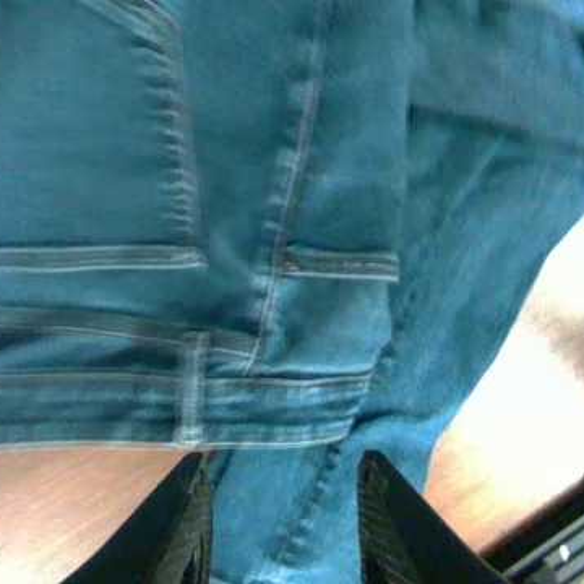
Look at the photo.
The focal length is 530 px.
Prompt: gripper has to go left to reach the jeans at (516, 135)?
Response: Nope

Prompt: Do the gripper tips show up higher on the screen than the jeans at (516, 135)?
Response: Nope

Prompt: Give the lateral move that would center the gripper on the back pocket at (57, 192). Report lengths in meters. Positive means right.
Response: -0.124

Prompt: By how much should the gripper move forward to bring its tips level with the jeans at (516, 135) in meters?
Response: 0.283

